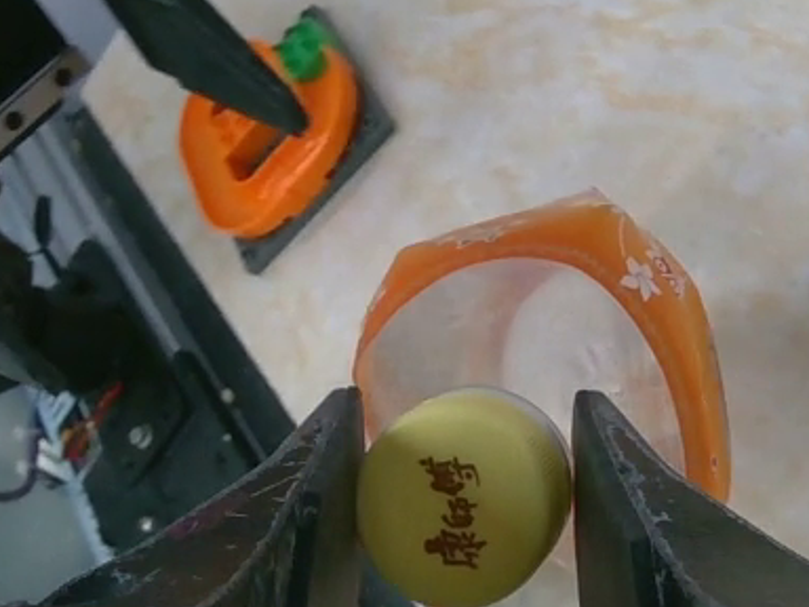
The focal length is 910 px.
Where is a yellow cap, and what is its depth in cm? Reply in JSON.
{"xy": [464, 485], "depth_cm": 12.5}
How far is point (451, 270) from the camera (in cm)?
18.2
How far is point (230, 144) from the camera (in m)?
0.556
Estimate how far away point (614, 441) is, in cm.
11.8
